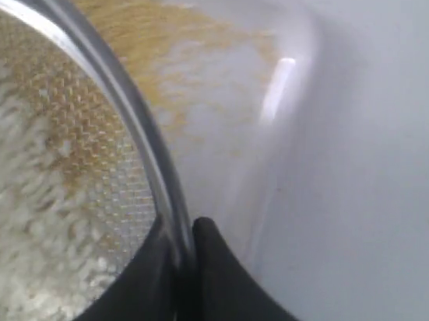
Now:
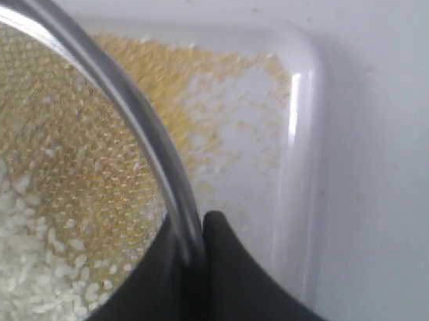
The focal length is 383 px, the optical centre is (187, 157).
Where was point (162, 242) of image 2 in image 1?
on the gripper
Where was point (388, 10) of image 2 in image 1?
out of view
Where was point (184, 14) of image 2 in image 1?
out of view
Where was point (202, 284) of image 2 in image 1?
on the gripper
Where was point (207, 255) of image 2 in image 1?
on the gripper
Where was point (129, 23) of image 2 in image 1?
out of view
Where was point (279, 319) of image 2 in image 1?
on the gripper
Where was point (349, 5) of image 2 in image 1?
out of view
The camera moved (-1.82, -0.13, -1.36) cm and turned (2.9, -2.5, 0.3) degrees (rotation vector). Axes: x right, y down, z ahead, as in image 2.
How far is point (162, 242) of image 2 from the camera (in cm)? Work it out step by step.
Same point in image 1: it moves with the camera, so can't triangulate
Estimated depth ≈ 10.2 cm
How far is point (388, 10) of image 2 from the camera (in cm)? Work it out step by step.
Same point in image 1: out of view, so can't triangulate
Estimated depth ≈ 21.0 cm
